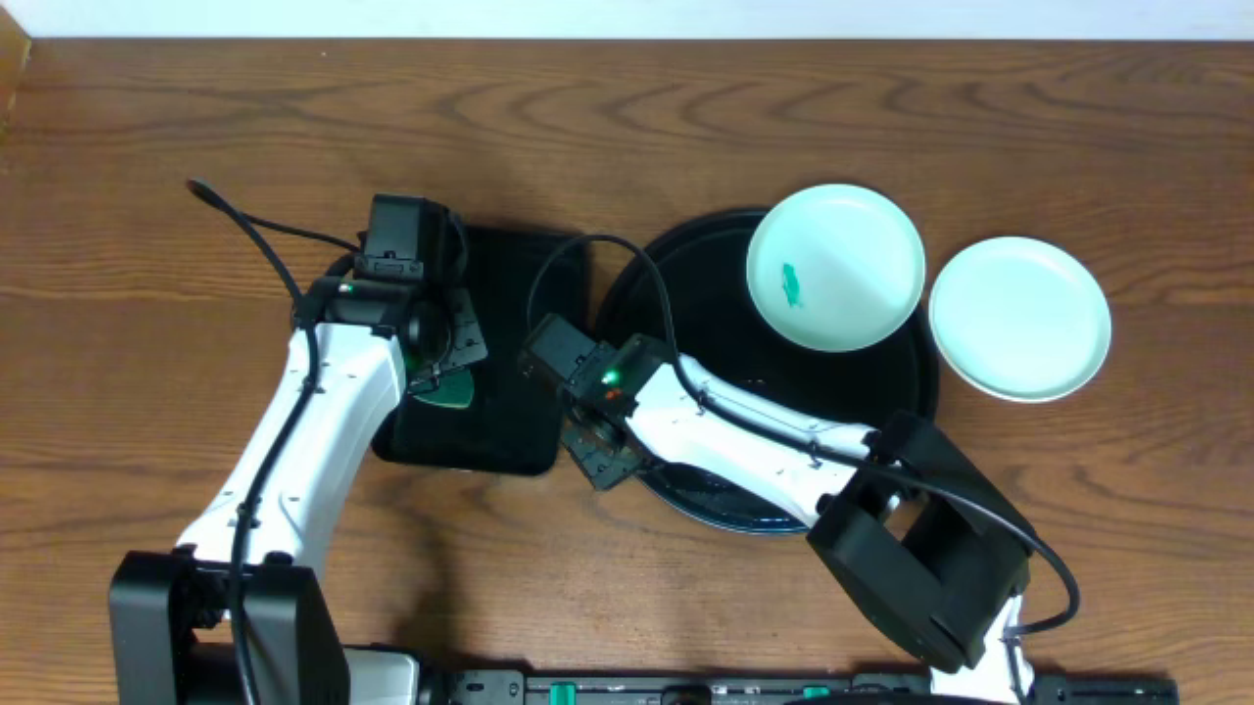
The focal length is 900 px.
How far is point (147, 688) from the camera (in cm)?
42.6
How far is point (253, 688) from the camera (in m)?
0.422
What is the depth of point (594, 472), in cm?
80.3
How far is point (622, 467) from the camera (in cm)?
80.5
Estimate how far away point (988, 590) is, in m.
0.490
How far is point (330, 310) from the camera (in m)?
0.572
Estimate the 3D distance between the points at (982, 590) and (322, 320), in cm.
42.1
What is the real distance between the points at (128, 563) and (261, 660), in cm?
7.9
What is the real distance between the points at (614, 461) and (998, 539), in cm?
38.0
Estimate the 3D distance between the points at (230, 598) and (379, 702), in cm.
21.4
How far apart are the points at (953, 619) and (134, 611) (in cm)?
41.1
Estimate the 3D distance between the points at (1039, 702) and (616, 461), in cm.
38.7
